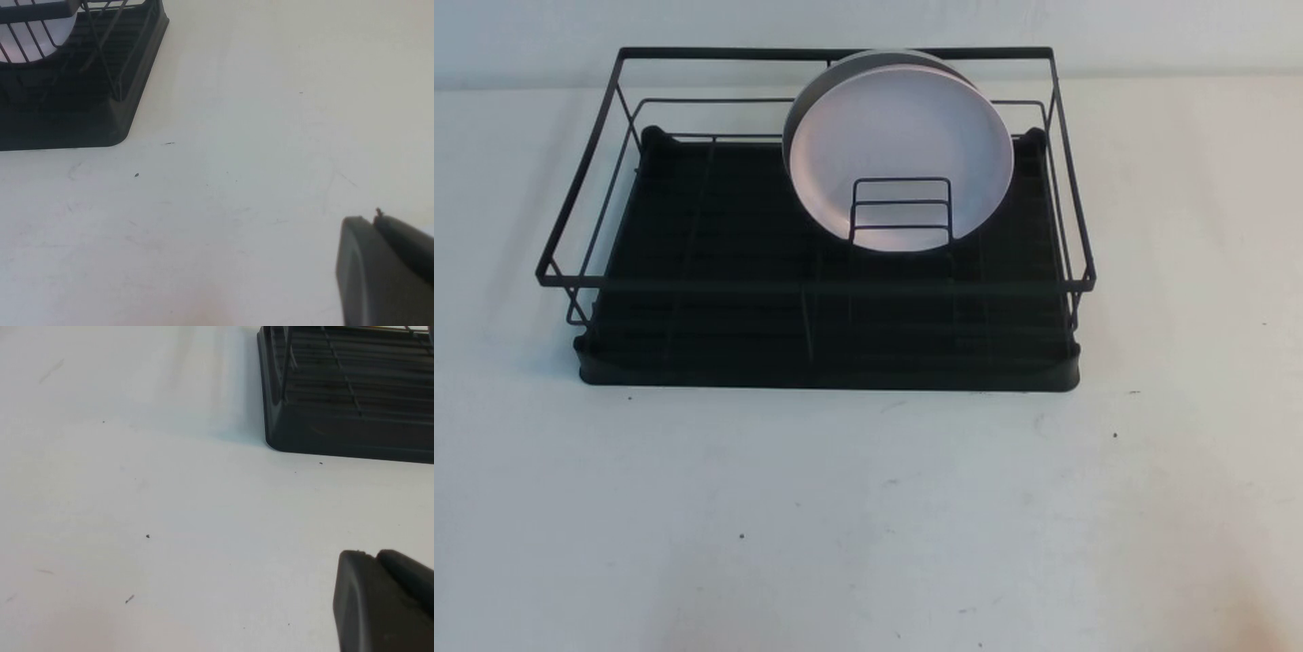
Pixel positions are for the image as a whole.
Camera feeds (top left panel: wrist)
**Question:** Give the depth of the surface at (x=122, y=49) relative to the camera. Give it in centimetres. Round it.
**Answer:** 45 cm

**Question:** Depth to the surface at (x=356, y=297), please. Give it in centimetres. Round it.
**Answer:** 10 cm

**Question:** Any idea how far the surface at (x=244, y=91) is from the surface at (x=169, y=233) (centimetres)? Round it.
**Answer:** 20 cm

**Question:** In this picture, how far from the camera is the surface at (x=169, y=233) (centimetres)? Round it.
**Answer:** 30 cm

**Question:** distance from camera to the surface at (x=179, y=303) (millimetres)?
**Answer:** 254 mm

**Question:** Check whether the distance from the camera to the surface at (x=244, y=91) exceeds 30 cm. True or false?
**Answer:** True

